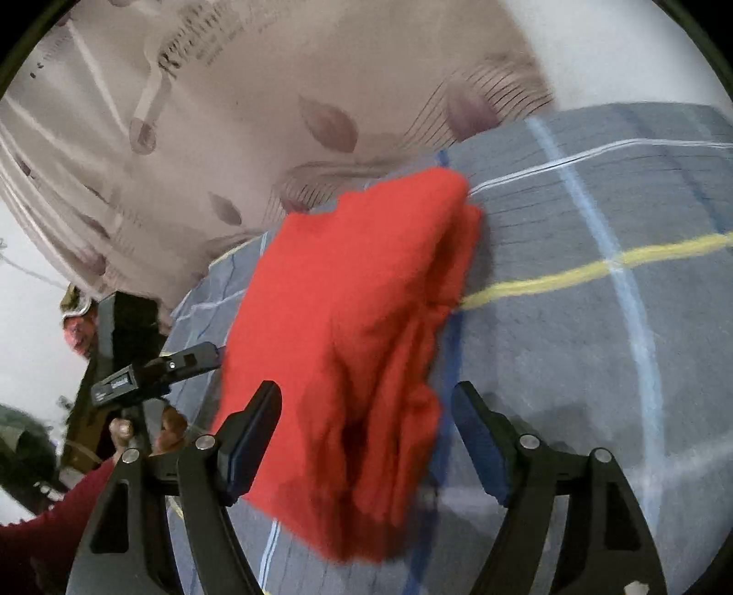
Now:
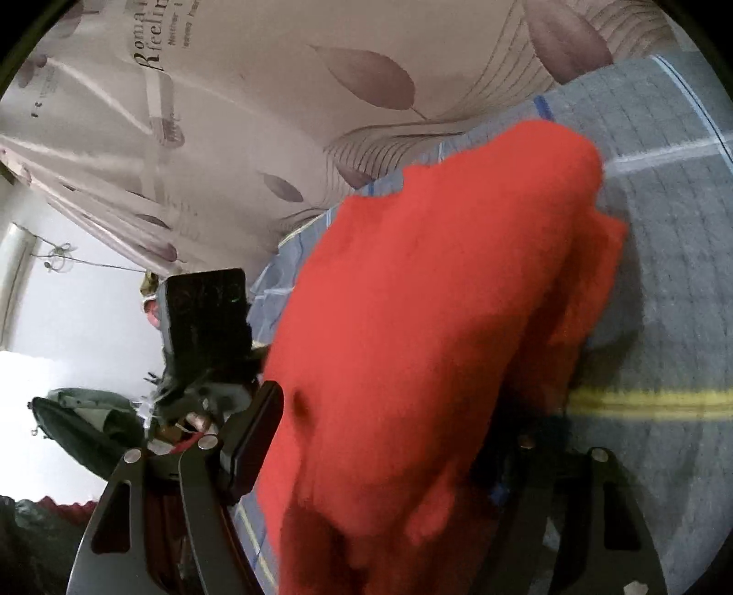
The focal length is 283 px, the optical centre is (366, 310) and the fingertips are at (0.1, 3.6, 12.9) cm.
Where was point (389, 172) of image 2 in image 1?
[323, 202]
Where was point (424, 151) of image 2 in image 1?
[353, 187]
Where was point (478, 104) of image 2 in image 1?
[399, 154]
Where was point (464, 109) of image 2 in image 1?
[389, 156]
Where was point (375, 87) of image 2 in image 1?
[330, 134]
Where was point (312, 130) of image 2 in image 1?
[269, 161]
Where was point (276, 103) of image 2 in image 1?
[250, 133]
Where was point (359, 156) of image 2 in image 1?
[301, 188]
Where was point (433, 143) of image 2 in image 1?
[361, 182]
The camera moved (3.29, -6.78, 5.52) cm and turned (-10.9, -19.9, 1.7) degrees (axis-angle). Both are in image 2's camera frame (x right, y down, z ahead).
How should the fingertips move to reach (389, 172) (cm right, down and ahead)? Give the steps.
Same point in image 1: (323, 202)
Lens distortion: too large to triangulate
Depth ≈ 28.5 cm
Right of the camera ≈ 2.6 cm
Down from the camera ≈ -15.2 cm
Offset = (right, down, depth) − fingertips = (2.6, -15.2, 28.5) − (0.1, 3.6, 12.9) = (2.5, -18.8, 15.6) cm
If I closed now, would that point be between the fingertips? no
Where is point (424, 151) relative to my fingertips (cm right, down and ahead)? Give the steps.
Same point in image 1: (353, 187)
Lens distortion: too large to triangulate
Depth ≈ 23.5 cm
Right of the camera ≈ 5.6 cm
Down from the camera ≈ -15.2 cm
Offset = (right, down, depth) − fingertips = (5.6, -15.2, 23.5) − (0.1, 3.6, 12.9) = (5.5, -18.8, 10.6) cm
If I closed now, would that point be between the fingertips? no
